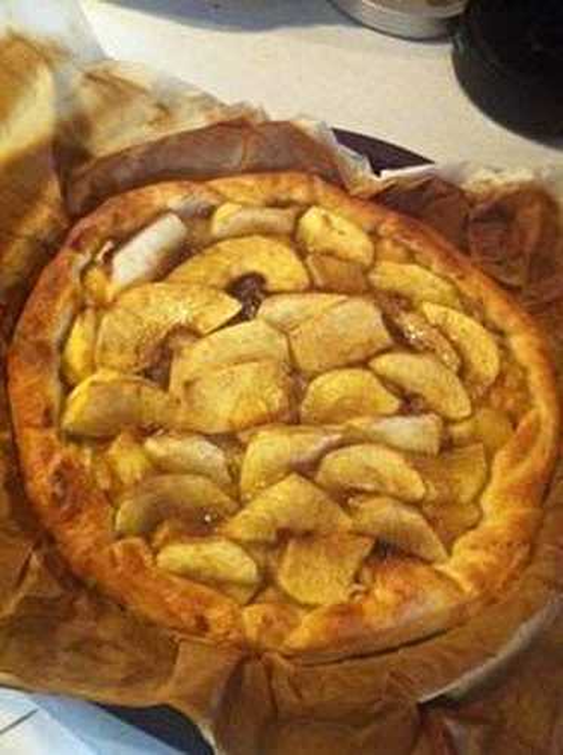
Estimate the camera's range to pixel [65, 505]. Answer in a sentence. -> In this image, the depth of pixel [65, 505] is roughly 0.850 metres.
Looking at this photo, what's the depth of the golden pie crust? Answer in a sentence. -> The golden pie crust lies at roughly 0.883 metres from the camera.
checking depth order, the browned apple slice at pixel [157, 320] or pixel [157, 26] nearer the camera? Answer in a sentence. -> Of pixel [157, 26] and the browned apple slice at pixel [157, 320], the one nearer the lens is the browned apple slice at pixel [157, 320].
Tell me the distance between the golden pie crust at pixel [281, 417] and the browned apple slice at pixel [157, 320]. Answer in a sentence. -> The direct distance between the golden pie crust at pixel [281, 417] and the browned apple slice at pixel [157, 320] works out to 0.079 metres.
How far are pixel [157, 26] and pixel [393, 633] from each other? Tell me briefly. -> The 3D distance between pixel [157, 26] and pixel [393, 633] comes to 0.453 metres.
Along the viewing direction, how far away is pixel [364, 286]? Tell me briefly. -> Pixel [364, 286] lies at roughly 0.946 metres from the camera.
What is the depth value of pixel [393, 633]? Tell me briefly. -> The distance between the lens and pixel [393, 633] is 0.831 metres.
